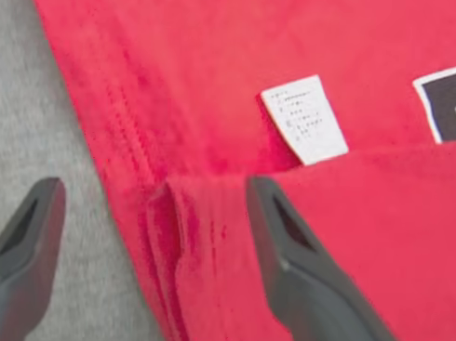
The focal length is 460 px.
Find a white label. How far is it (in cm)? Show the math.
Position in the image: (298, 102)
Opposite edges: (288, 83), (321, 160)
Size in the image = sqrt((321 - 288)**2 + (160 - 83)**2) = 84 px
Actual size ~ 3.0 cm
Depth = focal length * actual size / size in the image = 460 * 3.0 / 84 = 16.4 cm
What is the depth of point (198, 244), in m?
0.135
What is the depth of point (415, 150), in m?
0.174
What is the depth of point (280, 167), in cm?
16.2
